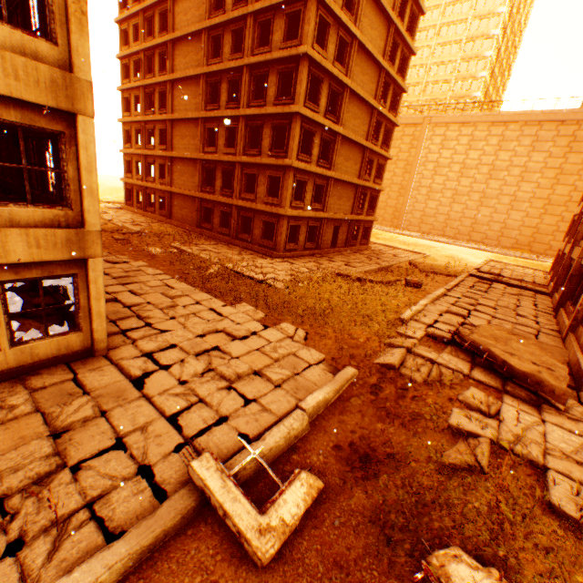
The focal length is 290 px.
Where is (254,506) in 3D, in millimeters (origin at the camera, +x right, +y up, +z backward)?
(-564, -3291, -4453)

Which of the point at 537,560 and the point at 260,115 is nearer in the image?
the point at 537,560

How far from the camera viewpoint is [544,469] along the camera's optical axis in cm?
531

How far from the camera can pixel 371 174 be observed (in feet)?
92.4

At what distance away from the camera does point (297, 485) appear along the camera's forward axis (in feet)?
16.3

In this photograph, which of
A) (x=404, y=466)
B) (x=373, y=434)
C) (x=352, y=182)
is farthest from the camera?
(x=352, y=182)

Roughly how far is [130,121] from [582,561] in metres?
40.3

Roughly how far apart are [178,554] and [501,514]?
4782 millimetres

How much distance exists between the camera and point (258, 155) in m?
21.1

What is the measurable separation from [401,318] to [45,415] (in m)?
10.6

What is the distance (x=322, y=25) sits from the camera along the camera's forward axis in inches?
758

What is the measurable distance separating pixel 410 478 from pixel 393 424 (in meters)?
1.54

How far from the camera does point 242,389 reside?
7.30 m

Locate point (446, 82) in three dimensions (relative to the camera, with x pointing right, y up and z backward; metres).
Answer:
(28.62, 38.53, -53.72)

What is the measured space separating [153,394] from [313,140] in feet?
63.3

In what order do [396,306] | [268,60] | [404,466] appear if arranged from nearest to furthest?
[404,466] → [396,306] → [268,60]

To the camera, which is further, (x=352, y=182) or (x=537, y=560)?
(x=352, y=182)

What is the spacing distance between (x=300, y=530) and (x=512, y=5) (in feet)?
260

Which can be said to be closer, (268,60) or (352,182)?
(268,60)

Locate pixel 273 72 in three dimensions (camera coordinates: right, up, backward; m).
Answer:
(-1.16, 14.36, -19.11)

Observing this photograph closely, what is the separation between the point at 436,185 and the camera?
49.2 m

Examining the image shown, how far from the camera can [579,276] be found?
579 inches

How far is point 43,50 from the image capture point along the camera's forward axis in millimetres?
5367
